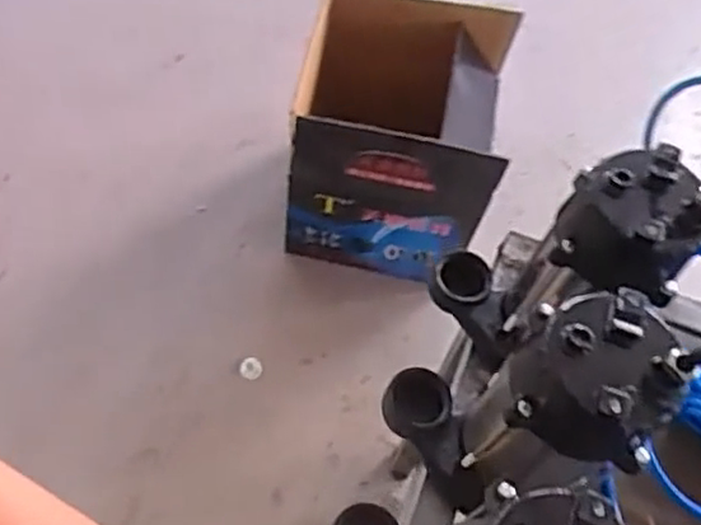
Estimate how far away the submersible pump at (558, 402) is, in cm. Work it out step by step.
Endpoints: (415, 449), (676, 337)
True size ≈ 20.8 cm
Size in pixels = sqrt((676 - 415)^2 + (449 - 337)^2) = 284 px
Focal length ≈ 750 px
Depth = focal length * true size / size in pixels = 750 * 20.8 / 284 = 54.9 cm
